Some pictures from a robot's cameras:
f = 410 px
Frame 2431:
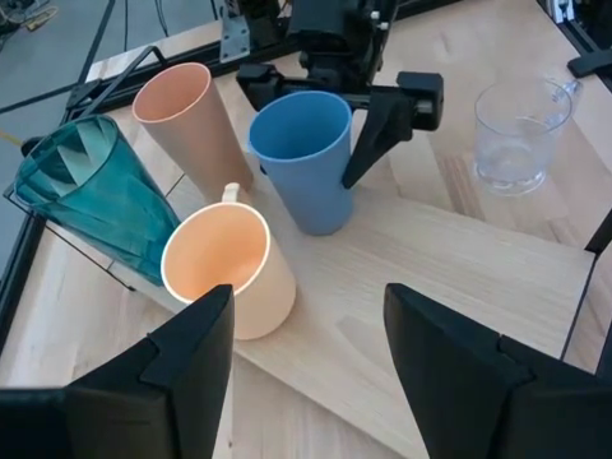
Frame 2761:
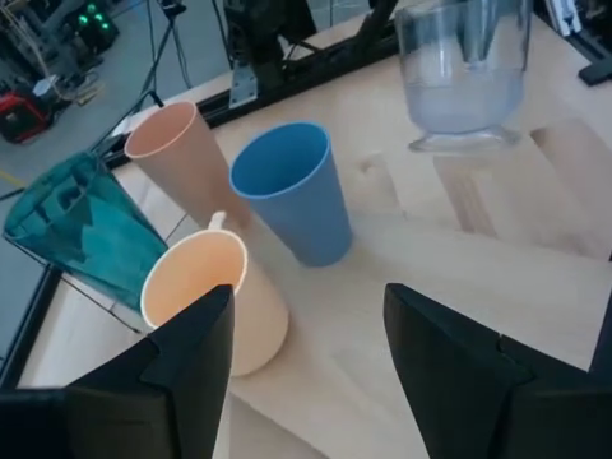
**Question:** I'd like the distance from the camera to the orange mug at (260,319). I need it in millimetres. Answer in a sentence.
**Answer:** The distance from the camera to the orange mug at (260,319) is 283 millimeters.

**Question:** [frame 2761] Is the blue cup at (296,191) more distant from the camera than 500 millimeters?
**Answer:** No.

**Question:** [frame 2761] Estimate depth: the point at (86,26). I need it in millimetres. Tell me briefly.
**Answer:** The depth of the point at (86,26) is 4280 millimeters.

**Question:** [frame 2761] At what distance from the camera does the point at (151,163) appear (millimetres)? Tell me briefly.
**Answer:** The scene depth at the point at (151,163) is 343 millimeters.

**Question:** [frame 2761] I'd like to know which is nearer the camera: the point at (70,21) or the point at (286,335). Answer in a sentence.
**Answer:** Of the point at (70,21) and the point at (286,335), the shallower in depth is the point at (286,335).

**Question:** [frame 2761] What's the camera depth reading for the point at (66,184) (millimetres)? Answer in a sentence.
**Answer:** The range from the camera to the point at (66,184) is 327 millimeters.

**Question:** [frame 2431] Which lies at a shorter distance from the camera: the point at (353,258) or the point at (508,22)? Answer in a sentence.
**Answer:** The nearer to the camera, of the point at (353,258) and the point at (508,22), is the point at (353,258).

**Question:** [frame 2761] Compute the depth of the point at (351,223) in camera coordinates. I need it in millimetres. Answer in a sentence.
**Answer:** In camera coordinates, the point at (351,223) has a depth of 379 millimeters.

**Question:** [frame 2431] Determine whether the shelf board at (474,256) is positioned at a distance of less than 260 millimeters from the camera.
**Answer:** No.

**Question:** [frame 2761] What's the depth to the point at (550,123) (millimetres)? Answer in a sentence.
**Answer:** Relative to the camera, the point at (550,123) sits at a depth of 433 millimeters.

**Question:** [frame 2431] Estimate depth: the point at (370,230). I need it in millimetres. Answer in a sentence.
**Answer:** The range from the camera to the point at (370,230) is 375 millimeters.

